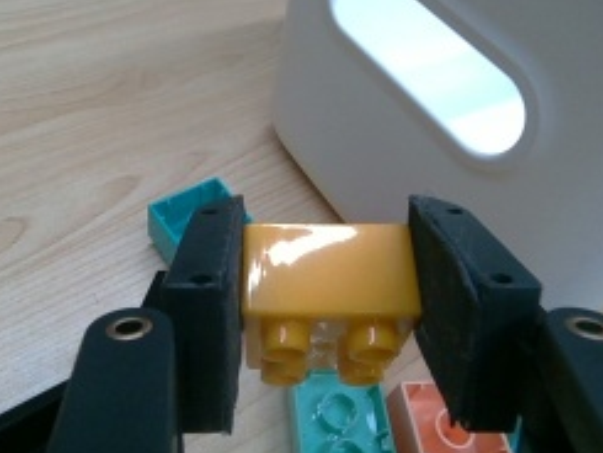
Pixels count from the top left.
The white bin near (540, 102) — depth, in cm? 13.4 centimetres
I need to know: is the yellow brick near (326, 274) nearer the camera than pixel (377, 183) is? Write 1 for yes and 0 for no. 1
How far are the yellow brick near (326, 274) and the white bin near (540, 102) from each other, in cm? 7.9 centimetres
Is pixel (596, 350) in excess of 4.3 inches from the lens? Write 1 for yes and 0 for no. 0
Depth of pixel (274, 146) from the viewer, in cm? 26.7 centimetres
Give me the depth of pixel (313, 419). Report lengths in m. 0.182 metres
